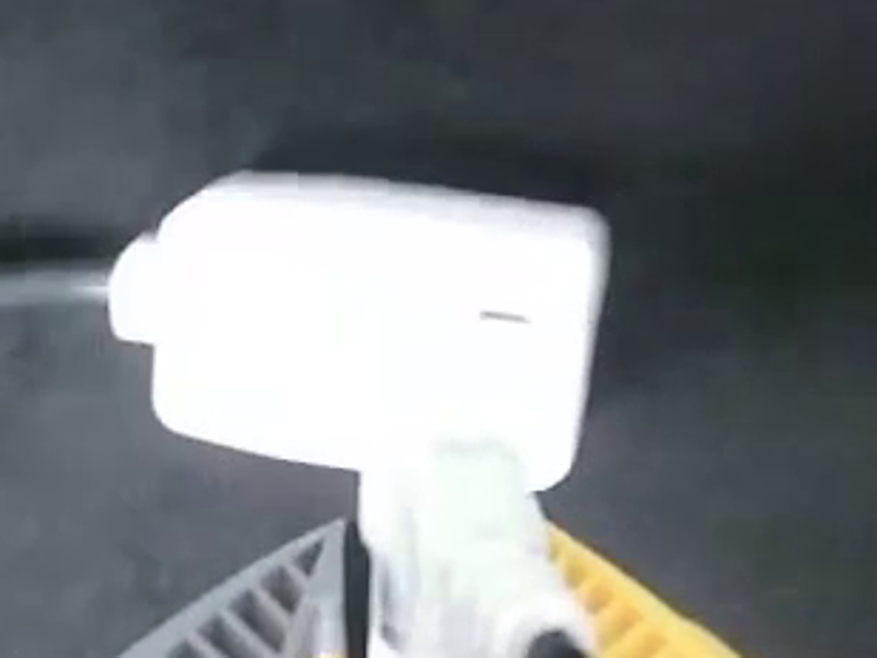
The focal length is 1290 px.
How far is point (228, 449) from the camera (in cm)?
17.4
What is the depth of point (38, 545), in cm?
18.2
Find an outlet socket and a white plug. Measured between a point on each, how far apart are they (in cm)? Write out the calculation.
Outlet socket: pixel (353, 336), depth ~ 14.4 cm
White plug: pixel (455, 531), depth ~ 12.0 cm
Difference across the image ~ 2.2 cm
Depth difference = 14.4 - 12.0 = 2.4 cm
Distance = sqrt(difference across the image**2 + depth difference**2) = sqrt(2.2**2 + 2.4**2) = 3.3 cm
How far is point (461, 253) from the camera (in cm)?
14.2
